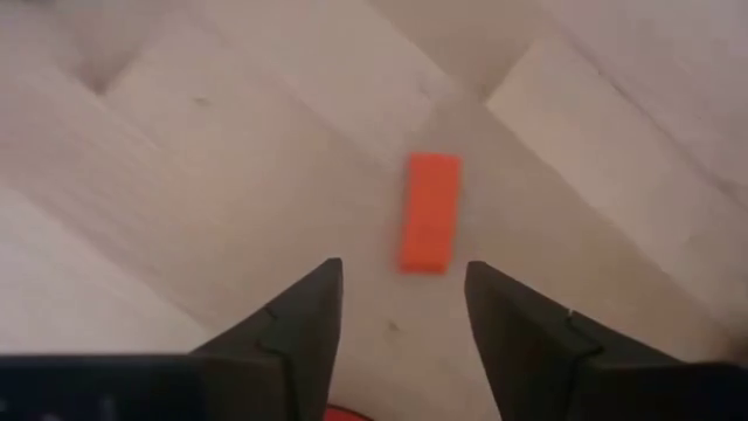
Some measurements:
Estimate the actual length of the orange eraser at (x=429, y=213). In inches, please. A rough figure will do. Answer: 2 in.
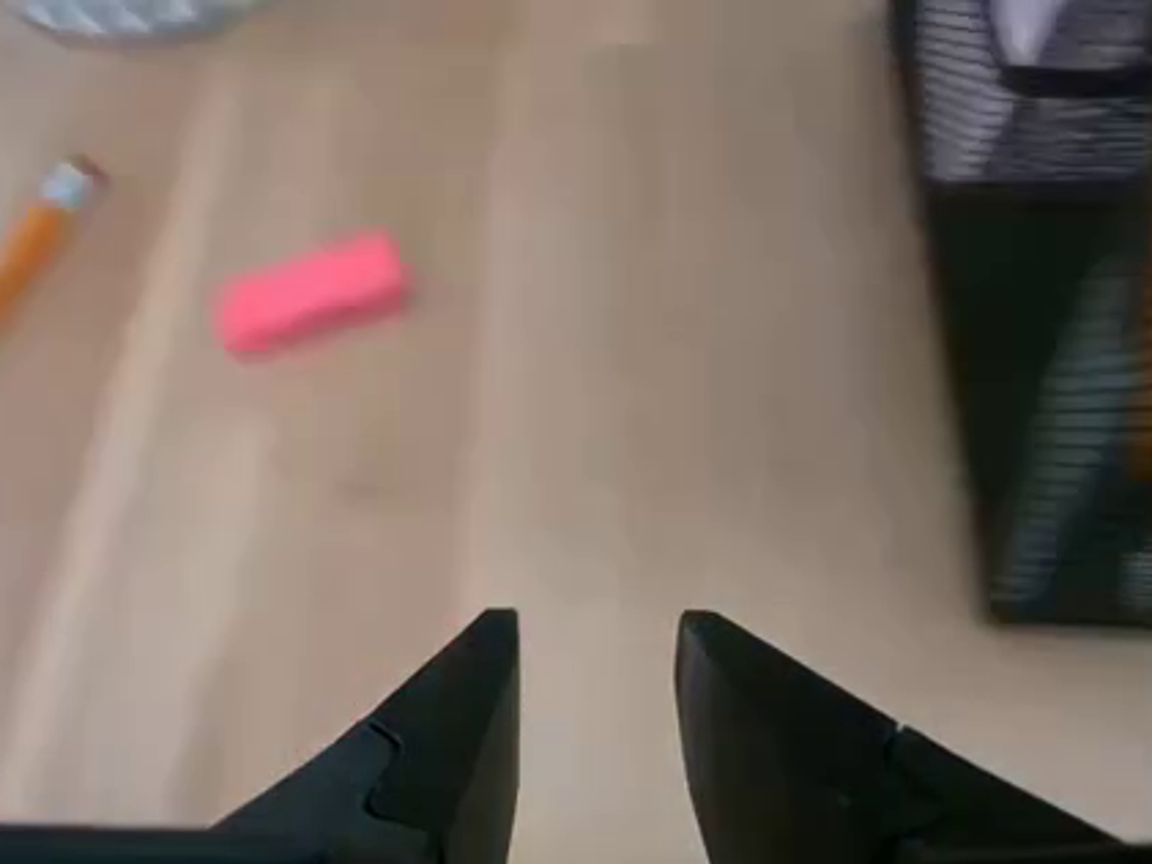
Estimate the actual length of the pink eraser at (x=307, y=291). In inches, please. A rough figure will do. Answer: 2 in.
